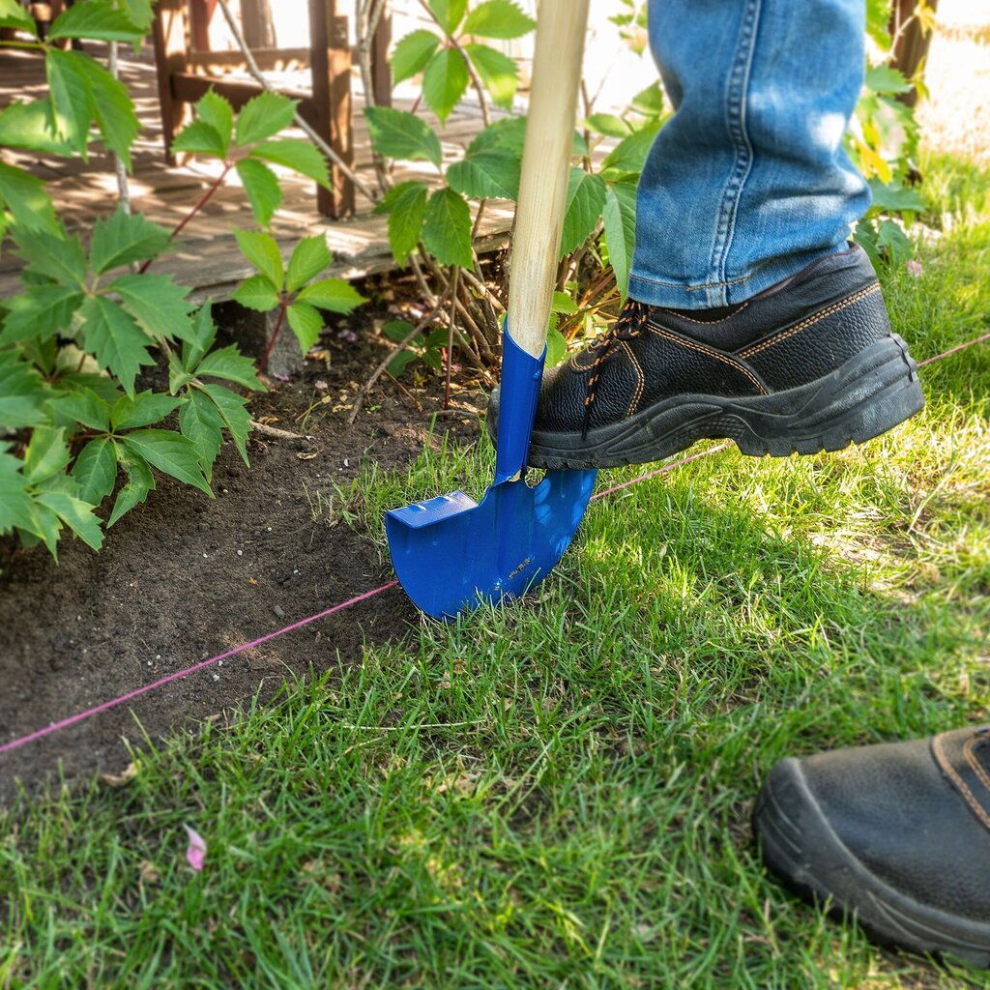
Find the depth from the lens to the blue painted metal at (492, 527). The camera is 108.1 cm from the blue painted metal at (492, 527).
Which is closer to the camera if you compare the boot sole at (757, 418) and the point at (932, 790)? Going with the point at (932, 790).
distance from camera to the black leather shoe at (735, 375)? Approximately 101.2 cm.
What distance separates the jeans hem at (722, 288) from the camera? Approximately 98.0 cm.
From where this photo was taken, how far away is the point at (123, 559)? About 110.3 cm from the camera.
